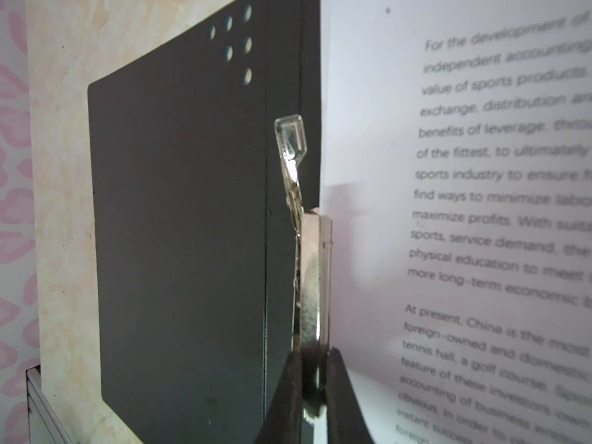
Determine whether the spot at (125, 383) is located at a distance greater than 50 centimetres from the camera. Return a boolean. False
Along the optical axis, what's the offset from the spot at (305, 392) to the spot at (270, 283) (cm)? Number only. 4.4
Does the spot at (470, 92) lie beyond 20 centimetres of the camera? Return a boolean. False
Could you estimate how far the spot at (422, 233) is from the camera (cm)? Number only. 8.8
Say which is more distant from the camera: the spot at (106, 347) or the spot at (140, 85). spot at (106, 347)
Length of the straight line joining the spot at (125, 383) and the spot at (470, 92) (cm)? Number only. 33.3
